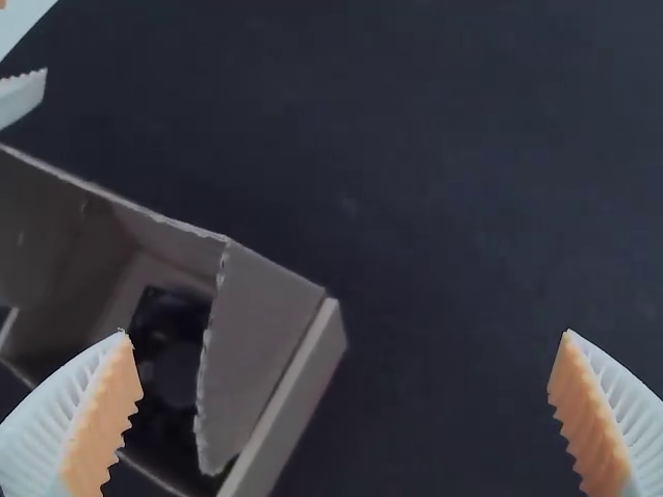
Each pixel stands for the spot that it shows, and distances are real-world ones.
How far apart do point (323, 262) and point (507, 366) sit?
14.4 centimetres

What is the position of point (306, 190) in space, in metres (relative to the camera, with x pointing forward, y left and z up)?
(0.422, 0.018, 0.043)

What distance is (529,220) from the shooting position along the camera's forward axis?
0.396m

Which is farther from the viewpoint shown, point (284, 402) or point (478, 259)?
point (478, 259)

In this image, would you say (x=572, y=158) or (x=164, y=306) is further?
(x=572, y=158)

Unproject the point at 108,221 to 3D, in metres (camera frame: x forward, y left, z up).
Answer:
(0.349, 0.145, 0.018)

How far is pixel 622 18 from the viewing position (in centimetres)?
49.3

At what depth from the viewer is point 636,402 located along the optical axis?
0.318 feet

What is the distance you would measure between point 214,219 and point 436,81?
216mm

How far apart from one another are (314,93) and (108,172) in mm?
187

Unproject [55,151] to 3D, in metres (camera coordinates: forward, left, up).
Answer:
(0.470, 0.257, 0.092)

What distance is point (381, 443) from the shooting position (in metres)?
0.338

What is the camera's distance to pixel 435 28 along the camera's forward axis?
491mm

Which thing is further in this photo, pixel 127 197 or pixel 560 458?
pixel 127 197

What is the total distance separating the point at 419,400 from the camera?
1.142 feet

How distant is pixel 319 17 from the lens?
509 mm

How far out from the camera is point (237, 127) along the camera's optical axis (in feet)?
1.494

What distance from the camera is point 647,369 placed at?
0.337 metres

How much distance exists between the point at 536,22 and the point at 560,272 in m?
0.270

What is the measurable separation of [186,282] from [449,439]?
208mm

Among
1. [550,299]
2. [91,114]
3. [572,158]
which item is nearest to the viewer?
[550,299]

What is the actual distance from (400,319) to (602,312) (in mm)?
145

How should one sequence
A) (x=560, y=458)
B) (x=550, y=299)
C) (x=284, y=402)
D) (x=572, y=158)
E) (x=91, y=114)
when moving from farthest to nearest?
(x=91, y=114) → (x=572, y=158) → (x=550, y=299) → (x=560, y=458) → (x=284, y=402)
